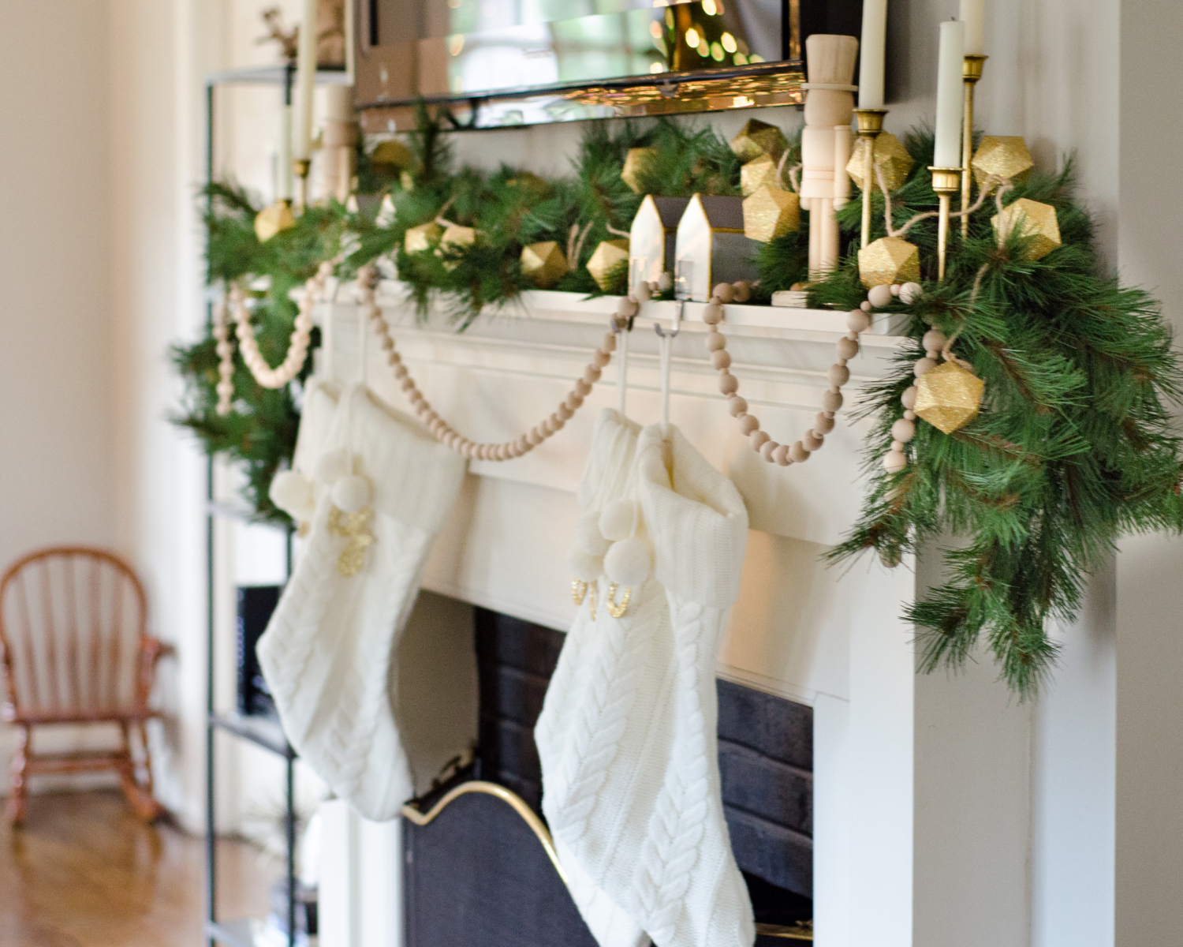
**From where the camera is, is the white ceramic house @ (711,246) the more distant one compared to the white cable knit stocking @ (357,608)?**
nope

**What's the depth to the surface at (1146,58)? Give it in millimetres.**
1852 mm

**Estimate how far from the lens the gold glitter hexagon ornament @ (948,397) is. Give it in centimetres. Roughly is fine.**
177 cm

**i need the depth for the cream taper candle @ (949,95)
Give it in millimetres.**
1778 mm

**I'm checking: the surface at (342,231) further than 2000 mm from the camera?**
yep

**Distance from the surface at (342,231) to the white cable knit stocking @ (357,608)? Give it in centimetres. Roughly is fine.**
47 cm

